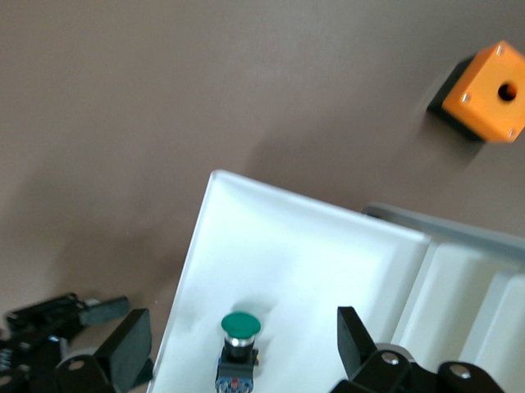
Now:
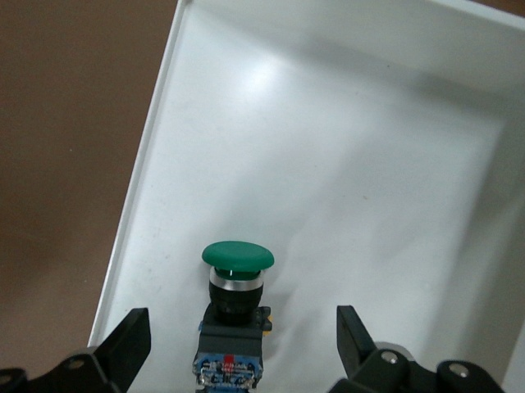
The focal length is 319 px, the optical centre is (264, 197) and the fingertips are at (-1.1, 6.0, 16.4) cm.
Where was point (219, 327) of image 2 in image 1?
[229, 363]
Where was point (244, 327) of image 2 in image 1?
[243, 363]
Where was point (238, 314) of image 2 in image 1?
[240, 357]
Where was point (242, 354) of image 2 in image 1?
[242, 377]
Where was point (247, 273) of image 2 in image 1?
[245, 336]
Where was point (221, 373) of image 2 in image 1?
[230, 388]
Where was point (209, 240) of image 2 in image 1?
[225, 313]
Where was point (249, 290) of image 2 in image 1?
[247, 345]
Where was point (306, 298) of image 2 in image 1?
[279, 343]
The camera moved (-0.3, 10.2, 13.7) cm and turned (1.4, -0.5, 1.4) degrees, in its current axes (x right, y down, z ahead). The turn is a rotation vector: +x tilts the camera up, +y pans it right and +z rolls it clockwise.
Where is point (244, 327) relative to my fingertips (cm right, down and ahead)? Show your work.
Match in image 1: (243, 363)
Lens distortion: too large to triangulate
Depth ≈ 16.6 cm
Right of the camera = (x - centre x) · depth / focal length = (244 - 264) · 16.6 / 319 = -1.0 cm
Down from the camera = (y - centre y) · depth / focal length = (327 - 197) · 16.6 / 319 = 6.8 cm
Offset = (right, down, depth) - fingertips = (-1.0, 6.8, 16.6) - (-1.1, 6.0, 16.4) = (0.1, 0.8, 0.2) cm
Is that point where the fingertips would close? yes
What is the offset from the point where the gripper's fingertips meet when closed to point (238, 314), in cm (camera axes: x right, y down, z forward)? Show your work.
Match in image 1: (240, 357)
Lens distortion: small
With the camera's turn undone = (240, 357) rotated by (-1.4, 0.5, -1.4) degrees = (247, 367)
Parallax in y = 367 - 314 = 53 px
Pixels from centre = 367 - 197 = 170 px
Depth = (focal length · move down - pixels from centre · move ahead) / parallax = (319 · 10.2 - 170 · 13.7) / 53 = (3253.8 - 2329) / 53 = 924.8 / 53 = 17.4 cm
Right of the camera = (x - centre x) · depth / focal length = (238 - 264) · 17.4 / 319 = -1.4 cm
Down from the camera = (y - centre y) · depth / focal length = (314 - 197) · 17.4 / 319 = 6.4 cm
Offset = (right, down, depth) - fingertips = (-1.4, 6.4, 17.4) - (-1.1, 6.0, 16.4) = (-0.3, 0.4, 1.0) cm
Is that point where the fingertips would close? maybe
